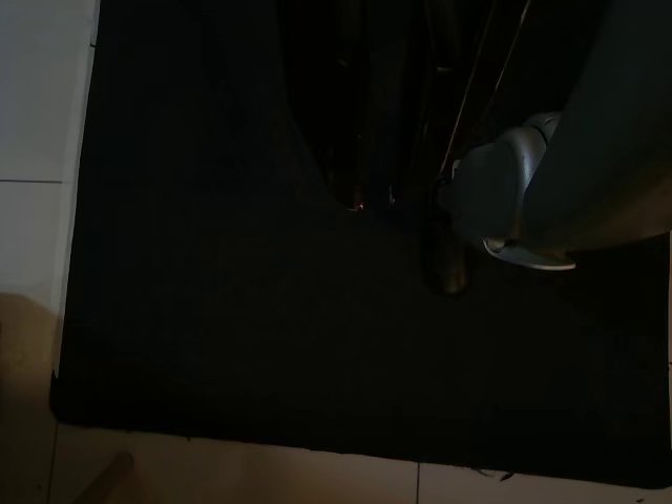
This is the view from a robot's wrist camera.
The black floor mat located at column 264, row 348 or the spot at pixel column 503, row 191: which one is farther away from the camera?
the black floor mat located at column 264, row 348
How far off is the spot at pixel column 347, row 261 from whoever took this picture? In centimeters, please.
roughly 63.0 cm
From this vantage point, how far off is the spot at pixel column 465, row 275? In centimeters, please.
roughly 61.0 cm
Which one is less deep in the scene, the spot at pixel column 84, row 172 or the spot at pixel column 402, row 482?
the spot at pixel column 402, row 482
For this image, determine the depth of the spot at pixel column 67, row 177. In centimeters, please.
roughly 69.2 cm
